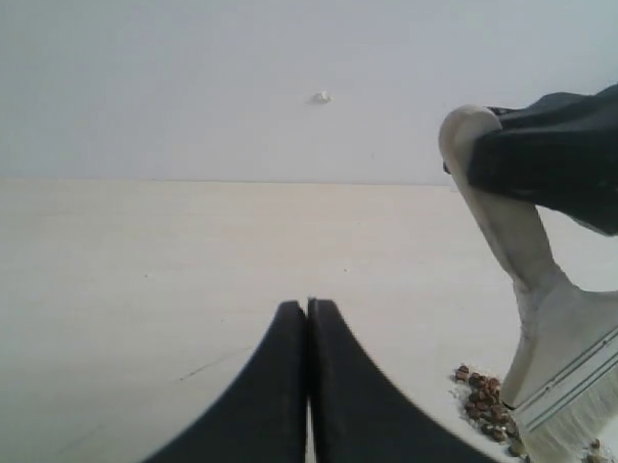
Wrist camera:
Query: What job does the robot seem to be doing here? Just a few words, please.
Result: Sweeping up small brown bits
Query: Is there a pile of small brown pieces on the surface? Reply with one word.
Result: Yes
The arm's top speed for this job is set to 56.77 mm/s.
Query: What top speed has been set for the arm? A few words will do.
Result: 56.77 mm/s
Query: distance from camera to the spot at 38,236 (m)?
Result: 0.528 m
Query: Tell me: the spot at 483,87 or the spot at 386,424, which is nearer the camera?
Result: The spot at 386,424
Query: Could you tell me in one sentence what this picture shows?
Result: A dark gripper holds a pale brush-like tool beside a small pile of brown bits on a mostly empty, light-coloured surface.
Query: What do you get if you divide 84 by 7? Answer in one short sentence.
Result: 84 divided by 7 is 12.
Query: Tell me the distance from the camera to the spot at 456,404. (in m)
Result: 0.387 m
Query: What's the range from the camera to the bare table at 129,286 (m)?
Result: 0.469 m
